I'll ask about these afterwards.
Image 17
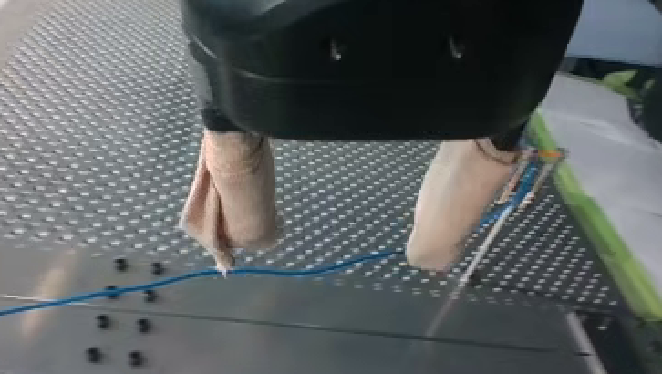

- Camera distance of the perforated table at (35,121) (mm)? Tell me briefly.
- Looks like 594 mm.
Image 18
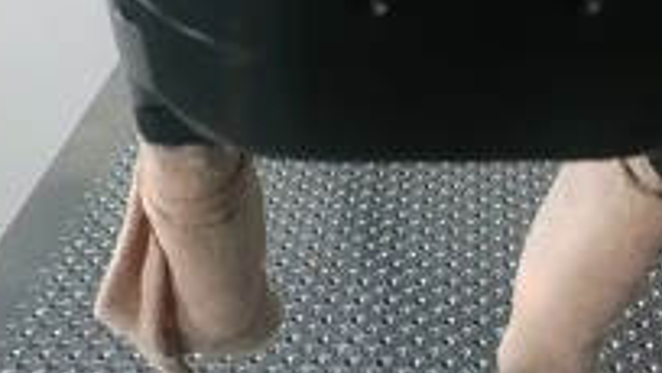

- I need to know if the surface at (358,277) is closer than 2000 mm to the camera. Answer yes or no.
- yes
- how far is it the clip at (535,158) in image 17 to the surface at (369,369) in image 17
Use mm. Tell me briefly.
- Approximately 229 mm.
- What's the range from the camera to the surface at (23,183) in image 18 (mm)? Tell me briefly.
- It's about 1878 mm away.
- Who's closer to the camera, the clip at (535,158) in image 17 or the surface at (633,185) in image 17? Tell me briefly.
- Closer: the clip at (535,158) in image 17
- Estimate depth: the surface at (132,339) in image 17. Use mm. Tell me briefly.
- It's about 421 mm away.
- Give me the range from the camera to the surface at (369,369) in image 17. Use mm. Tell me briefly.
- I'd estimate 458 mm.
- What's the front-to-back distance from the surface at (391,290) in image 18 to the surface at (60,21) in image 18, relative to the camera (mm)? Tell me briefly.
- The surface at (60,21) in image 18 is farther by 1009 mm.
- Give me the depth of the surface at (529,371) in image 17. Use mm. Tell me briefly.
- Around 502 mm.
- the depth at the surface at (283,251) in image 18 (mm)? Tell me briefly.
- 709 mm or so.
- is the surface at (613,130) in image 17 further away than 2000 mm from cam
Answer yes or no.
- no
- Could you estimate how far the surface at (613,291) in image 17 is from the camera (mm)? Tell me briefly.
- It's roughly 624 mm from the lens.
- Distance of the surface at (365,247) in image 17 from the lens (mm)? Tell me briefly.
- Somewhere near 574 mm.
